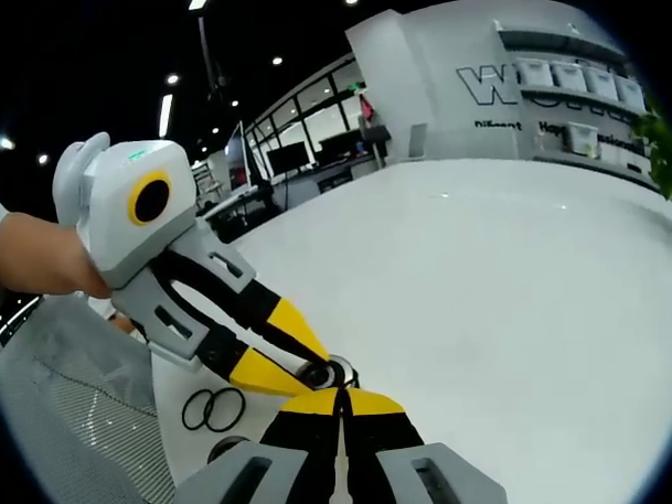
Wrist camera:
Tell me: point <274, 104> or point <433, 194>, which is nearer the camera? Of the two, point <274, 104> and point <433, 194>, the one nearest the camera is point <433, 194>.
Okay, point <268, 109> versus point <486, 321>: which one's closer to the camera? Looking at point <268, 109> and point <486, 321>, what sits nearer the lens is point <486, 321>.
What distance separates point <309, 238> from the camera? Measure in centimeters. The distance between the lens and point <309, 238> is 43 cm.
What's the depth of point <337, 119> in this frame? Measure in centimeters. Measured from the camera, point <337, 119> is 353 cm away.
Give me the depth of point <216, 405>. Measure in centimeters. Looking through the camera, point <216, 405> is about 14 cm away.
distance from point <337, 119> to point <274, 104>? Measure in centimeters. The straight-line distance between point <337, 119> and point <274, 104> is 142 cm.
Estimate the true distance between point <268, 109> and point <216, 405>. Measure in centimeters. A string stretched from point <268, 109> to point <216, 405> would measure 506 cm.
